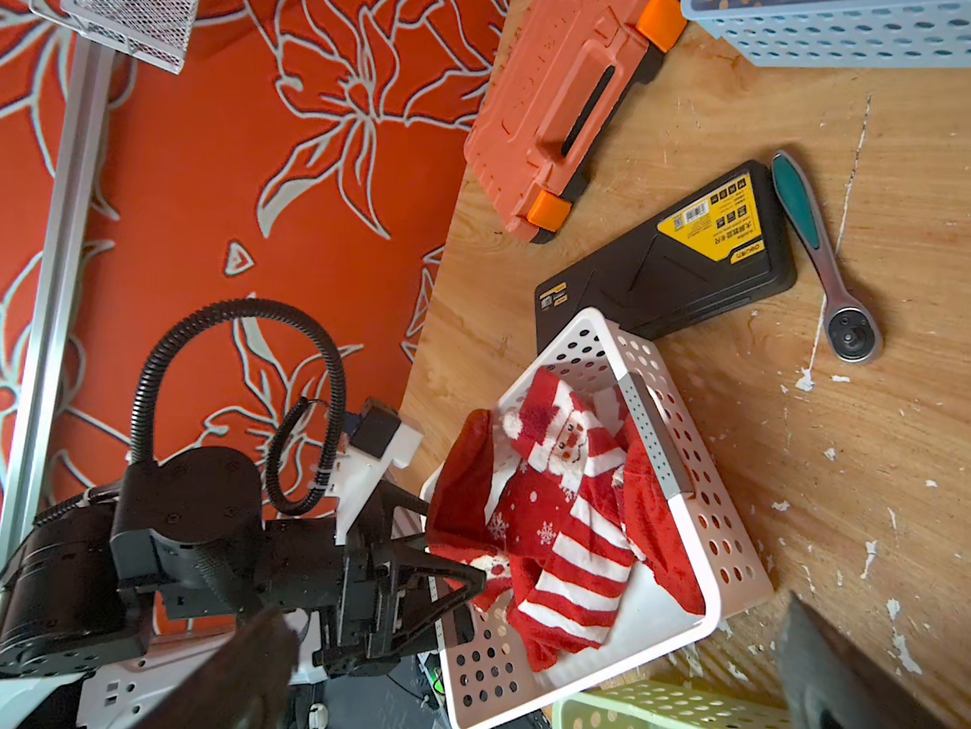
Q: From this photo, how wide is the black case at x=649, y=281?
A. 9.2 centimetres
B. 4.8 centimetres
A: A.
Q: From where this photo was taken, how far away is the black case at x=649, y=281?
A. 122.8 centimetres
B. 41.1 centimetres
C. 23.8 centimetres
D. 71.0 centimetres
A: B.
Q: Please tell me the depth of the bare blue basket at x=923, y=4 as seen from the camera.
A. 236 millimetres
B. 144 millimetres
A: A.
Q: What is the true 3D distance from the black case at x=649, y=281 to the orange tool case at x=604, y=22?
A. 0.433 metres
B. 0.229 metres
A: B.
